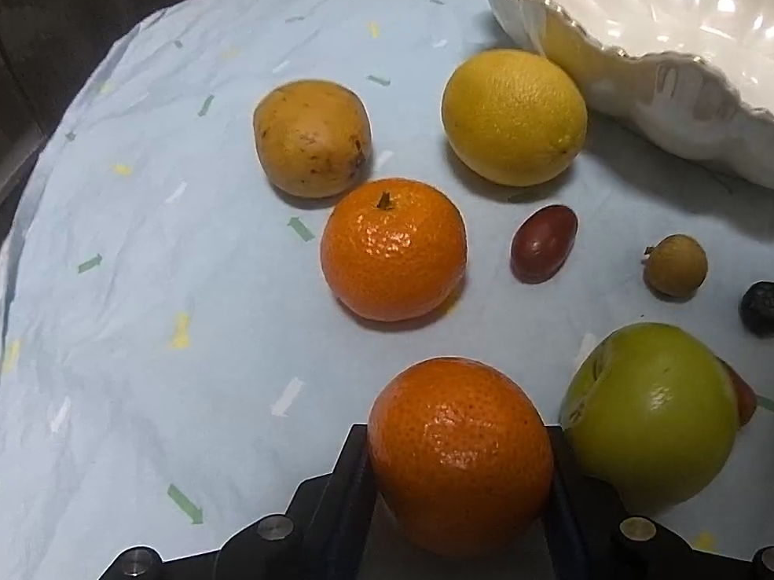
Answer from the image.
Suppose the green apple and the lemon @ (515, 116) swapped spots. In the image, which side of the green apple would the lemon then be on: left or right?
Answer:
Right.
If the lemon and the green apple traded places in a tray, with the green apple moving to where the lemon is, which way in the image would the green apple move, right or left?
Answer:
Left.
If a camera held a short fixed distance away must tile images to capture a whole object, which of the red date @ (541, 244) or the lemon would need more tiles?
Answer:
The lemon.
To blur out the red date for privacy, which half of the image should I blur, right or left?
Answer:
Right.
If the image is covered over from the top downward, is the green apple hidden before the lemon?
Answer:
No.
